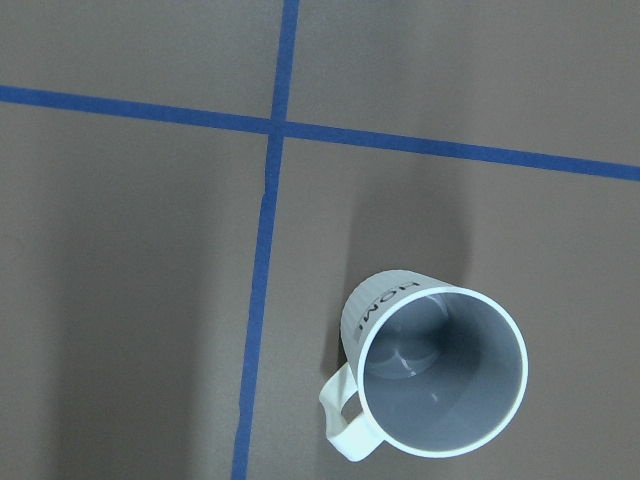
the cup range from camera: 0.286 metres
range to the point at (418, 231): 0.307 metres
